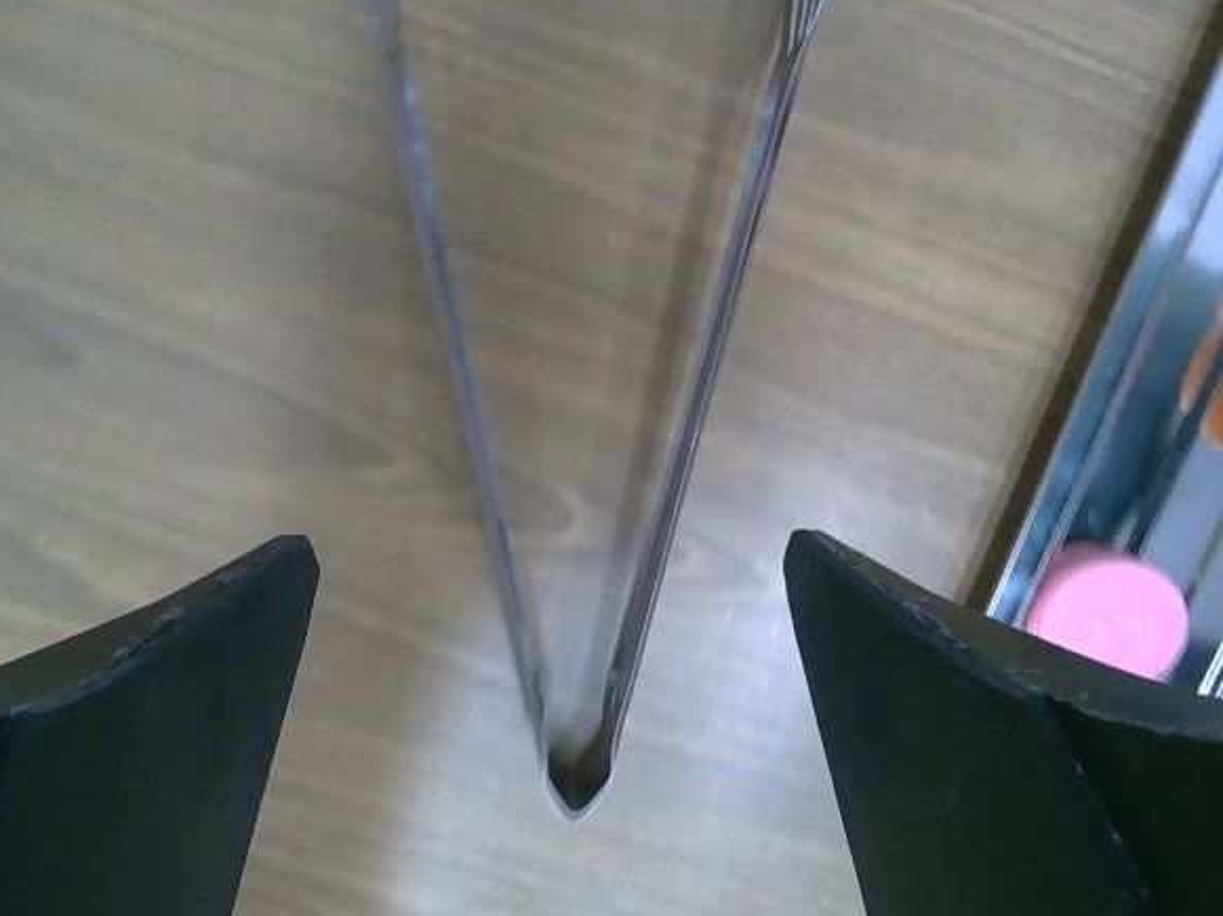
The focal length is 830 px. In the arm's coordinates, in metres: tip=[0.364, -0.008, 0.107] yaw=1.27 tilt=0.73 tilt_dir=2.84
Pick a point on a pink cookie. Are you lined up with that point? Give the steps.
Pink cookie: at (1108, 607)
Where the gripper would land, going straight down: (548, 467)
Error right in the image ≈ 0.168 m
Error up in the image ≈ -0.043 m
Image right, in the arm's axes = (cos(yaw), sin(yaw)) = (cos(1.27), sin(1.27)) = (0.296, 0.955)
Image up, in the arm's axes = (-sin(yaw), cos(yaw)) = (-0.955, 0.296)
Move = error right × image right + error up × image up = 0.168 × (0.296, 0.955) + (-0.043) × (-0.955, 0.296) = (0.091, 0.148) m
Target = tip + move = (0.364, -0.008) + (0.091, 0.148) = (0.455, 0.140) m
Distance to move = √(0.091² + 0.148²) = 0.174 m
Lined up (within 0.02 m)? 0.174 ≥ 0.02, so no
